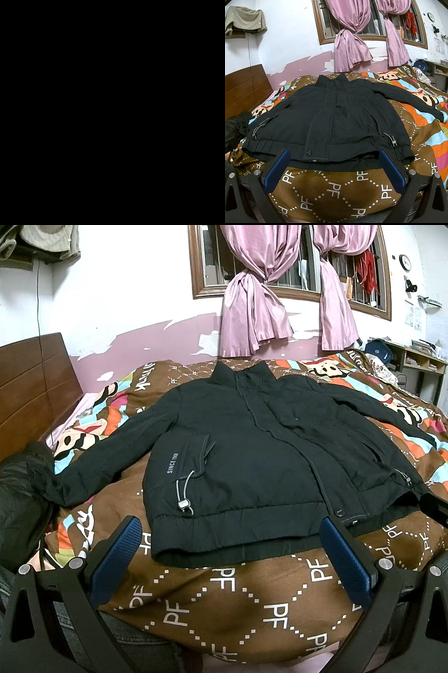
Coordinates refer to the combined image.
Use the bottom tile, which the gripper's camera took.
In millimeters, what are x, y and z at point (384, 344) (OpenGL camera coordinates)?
(1250, 838, -1152)

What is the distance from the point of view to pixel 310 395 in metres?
0.594

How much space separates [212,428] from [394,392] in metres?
1.121

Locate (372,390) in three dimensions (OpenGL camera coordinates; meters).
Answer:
(0.759, 0.311, -0.871)

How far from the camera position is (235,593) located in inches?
6.84

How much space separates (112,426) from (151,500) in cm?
58.2

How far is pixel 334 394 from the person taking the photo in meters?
0.584

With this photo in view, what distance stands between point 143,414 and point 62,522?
0.376 m

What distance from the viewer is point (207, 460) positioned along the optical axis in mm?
271

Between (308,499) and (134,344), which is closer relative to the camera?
(308,499)

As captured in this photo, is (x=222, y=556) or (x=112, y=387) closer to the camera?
(x=222, y=556)

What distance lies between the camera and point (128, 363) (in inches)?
46.14

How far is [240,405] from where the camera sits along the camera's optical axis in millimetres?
592

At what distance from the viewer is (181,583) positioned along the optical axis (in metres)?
0.179

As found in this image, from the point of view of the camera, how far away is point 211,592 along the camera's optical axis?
0.177 meters

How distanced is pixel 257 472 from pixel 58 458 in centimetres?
61.5

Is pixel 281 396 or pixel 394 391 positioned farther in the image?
pixel 394 391

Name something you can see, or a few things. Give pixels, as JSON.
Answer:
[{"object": "wooden headboard", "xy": [9, 390]}]
